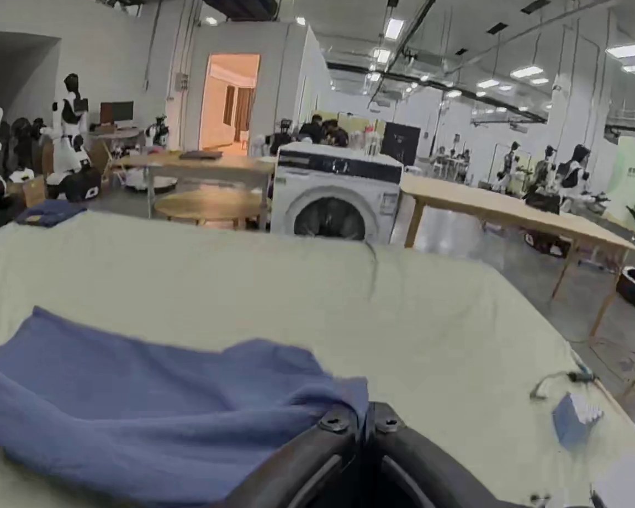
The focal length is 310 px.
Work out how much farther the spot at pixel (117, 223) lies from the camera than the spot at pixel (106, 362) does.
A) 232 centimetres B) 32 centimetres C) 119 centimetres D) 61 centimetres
D
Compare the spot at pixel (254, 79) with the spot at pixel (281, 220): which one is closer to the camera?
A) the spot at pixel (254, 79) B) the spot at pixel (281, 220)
B
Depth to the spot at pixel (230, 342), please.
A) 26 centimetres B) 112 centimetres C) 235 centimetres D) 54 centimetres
D
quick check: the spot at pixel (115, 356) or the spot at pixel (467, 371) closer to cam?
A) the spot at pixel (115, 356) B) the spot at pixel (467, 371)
A
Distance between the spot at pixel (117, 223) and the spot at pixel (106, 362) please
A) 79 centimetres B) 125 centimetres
A
